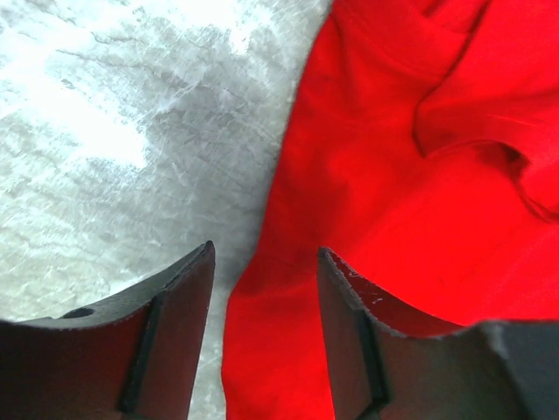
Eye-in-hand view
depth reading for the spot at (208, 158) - 15.5 centimetres
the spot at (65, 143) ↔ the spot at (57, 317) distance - 9.0 centimetres
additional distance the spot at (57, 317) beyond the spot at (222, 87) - 2.7 centimetres
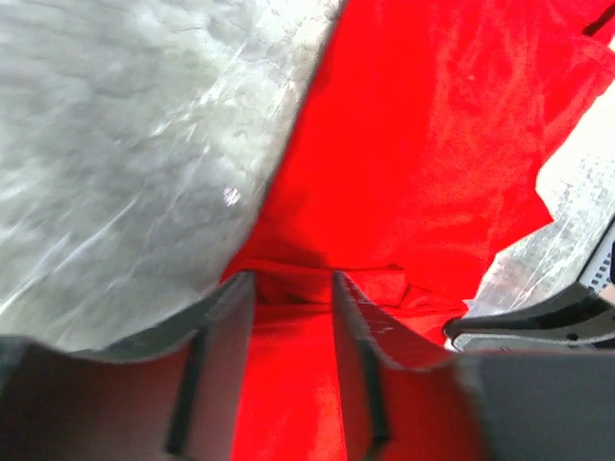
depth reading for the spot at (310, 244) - 16.8 centimetres
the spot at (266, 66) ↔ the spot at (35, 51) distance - 6.5 centimetres
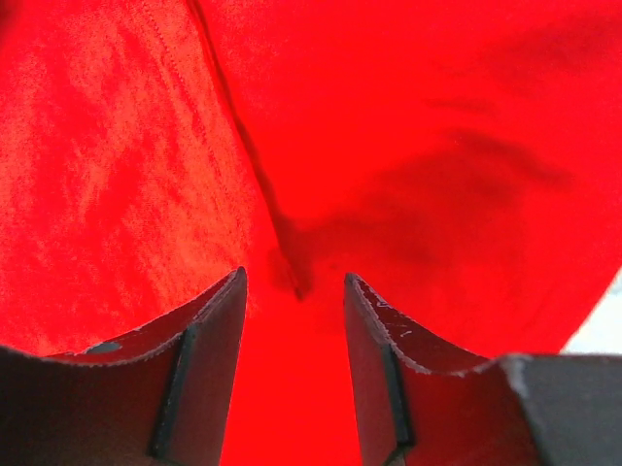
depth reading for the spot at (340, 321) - 18.3 centimetres
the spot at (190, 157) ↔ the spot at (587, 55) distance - 16.2 centimetres
